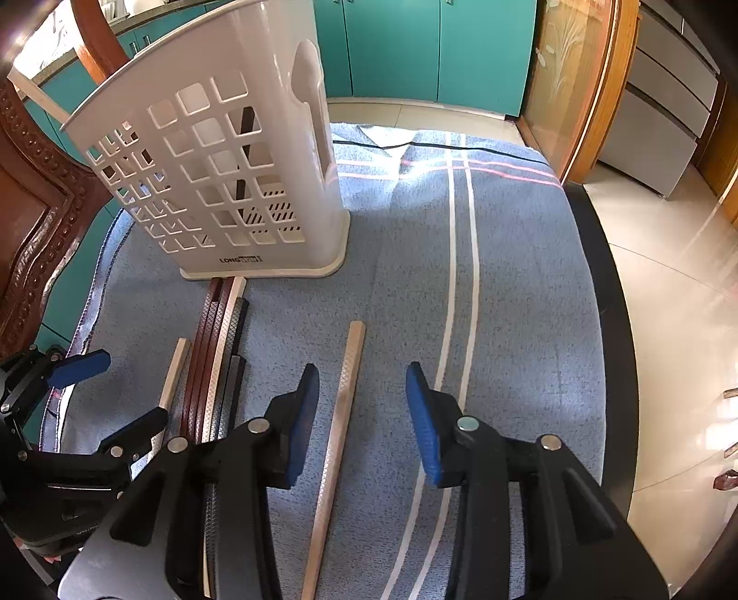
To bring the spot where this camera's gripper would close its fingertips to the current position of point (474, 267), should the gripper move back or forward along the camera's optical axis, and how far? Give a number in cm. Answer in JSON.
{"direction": "forward", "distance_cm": 3.2}

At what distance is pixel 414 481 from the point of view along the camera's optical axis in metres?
0.112

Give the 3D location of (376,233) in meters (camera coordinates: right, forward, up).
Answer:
(0.008, 0.185, 0.044)

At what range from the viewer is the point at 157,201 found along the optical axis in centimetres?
12.5

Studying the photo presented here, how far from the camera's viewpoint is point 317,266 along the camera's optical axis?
17.2 cm

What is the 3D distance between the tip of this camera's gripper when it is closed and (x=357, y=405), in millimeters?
16

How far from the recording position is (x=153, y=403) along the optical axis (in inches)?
5.42

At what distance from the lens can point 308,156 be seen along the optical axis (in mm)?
115

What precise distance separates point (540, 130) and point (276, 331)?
4.126 feet

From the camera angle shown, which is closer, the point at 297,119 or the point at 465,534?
the point at 465,534

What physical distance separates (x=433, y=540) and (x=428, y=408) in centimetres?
7.7

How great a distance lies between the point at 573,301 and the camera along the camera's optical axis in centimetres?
13.8

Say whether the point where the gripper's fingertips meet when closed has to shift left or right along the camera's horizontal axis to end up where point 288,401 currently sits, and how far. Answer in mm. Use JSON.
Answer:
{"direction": "left", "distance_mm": 27}

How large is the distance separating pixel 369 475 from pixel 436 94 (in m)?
1.474

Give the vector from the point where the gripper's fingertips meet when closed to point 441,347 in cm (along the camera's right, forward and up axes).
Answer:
(3.9, 1.4, 1.2)

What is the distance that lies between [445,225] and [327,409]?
0.442 ft

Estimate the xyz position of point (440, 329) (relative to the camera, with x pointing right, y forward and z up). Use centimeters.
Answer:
(4.0, 14.7, -1.6)

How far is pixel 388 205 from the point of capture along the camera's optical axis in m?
0.196

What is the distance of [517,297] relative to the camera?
14.9 centimetres

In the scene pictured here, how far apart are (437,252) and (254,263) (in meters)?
0.117

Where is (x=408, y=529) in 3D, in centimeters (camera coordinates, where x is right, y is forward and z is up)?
(2.0, 9.9, -10.6)

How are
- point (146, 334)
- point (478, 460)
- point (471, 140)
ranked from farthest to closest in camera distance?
point (471, 140)
point (146, 334)
point (478, 460)

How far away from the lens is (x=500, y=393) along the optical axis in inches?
4.95

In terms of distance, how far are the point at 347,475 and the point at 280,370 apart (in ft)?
0.214

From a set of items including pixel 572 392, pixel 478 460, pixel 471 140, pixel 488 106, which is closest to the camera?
pixel 478 460

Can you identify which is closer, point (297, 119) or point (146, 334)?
point (297, 119)

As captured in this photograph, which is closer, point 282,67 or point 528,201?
point 282,67
